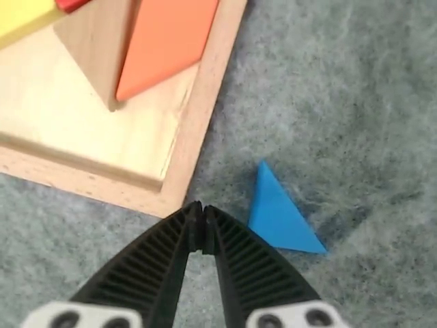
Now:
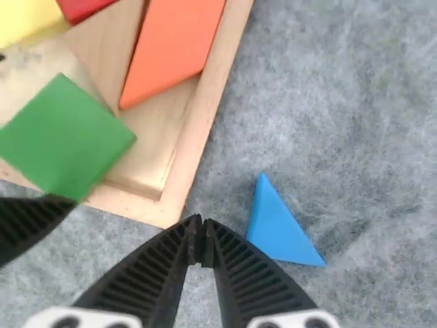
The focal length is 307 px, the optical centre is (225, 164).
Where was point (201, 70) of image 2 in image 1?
[199, 59]
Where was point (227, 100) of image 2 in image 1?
[226, 89]
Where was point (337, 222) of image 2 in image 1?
[338, 209]
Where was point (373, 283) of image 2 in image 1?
[373, 268]
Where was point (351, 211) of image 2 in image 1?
[353, 198]
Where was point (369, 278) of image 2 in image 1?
[369, 264]
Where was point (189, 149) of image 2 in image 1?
[189, 140]
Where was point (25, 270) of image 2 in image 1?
[30, 261]
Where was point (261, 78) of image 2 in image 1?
[261, 65]
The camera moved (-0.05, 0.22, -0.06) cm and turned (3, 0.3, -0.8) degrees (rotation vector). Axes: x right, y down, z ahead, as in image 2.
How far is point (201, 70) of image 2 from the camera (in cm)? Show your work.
Match in image 1: (199, 59)
Lens distortion: small
Corrected for the turn = (199, 59) rotated by (-3, -0.3, 0.8) degrees = (199, 76)
Shift in y = 76 - 70 = 6 px, too small to triangulate
Estimated depth: about 11.4 cm
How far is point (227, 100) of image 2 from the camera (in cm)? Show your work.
Match in image 1: (226, 89)
Lens distortion: small
Corrected for the turn = (226, 89) rotated by (-3, -0.3, 0.8) degrees = (225, 106)
Shift in y = 106 - 100 = 6 px, too small to triangulate
Estimated depth: about 12.6 cm
